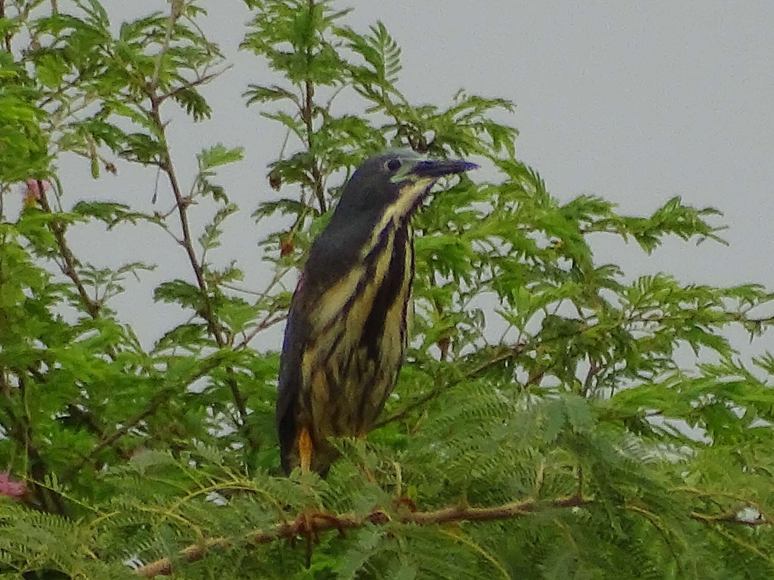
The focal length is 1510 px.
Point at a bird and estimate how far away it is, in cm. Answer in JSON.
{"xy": [352, 309], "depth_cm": 92.6}
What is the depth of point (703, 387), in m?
0.868
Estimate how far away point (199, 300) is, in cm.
101.9
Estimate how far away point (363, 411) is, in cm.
96.9
